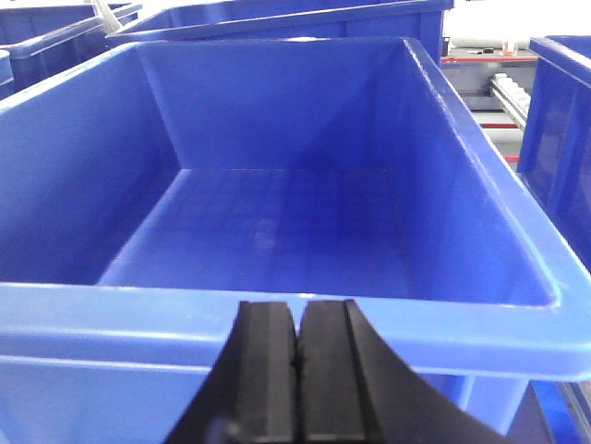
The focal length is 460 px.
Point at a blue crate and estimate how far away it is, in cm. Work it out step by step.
Pixel: (320, 20)
Edges: (117, 31), (441, 31)
Size in the image = 441 - 117 = 324 px
Actual size ≈ 46.3 cm
Distance = focal length · actual size / size in the image = 460 · 46.3 / 324 = 65.7 cm
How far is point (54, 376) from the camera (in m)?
0.190
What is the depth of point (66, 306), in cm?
16.9
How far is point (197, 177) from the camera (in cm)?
61.4
